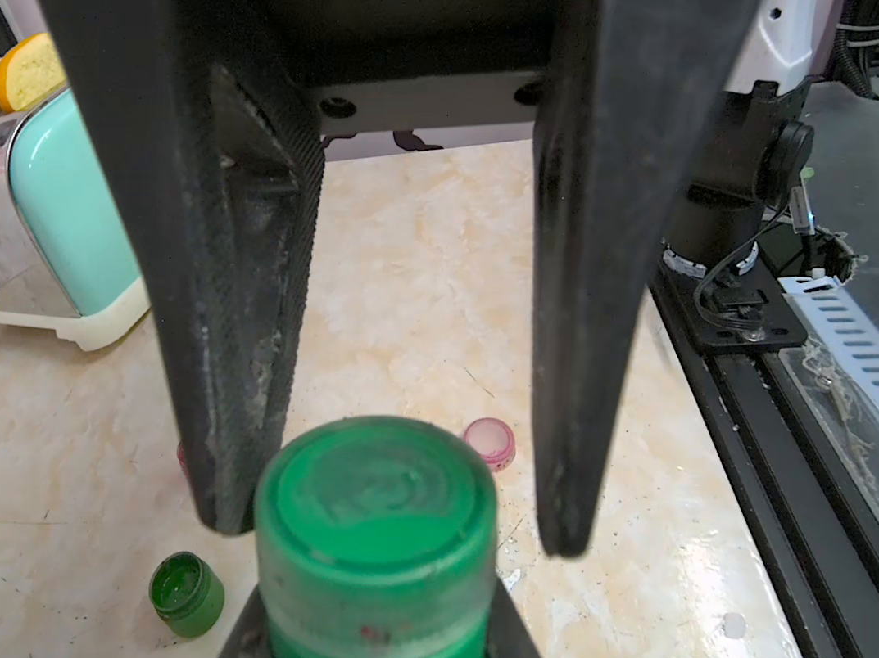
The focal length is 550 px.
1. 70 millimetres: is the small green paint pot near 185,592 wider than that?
No
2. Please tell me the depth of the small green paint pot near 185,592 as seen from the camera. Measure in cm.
~30.8 centimetres
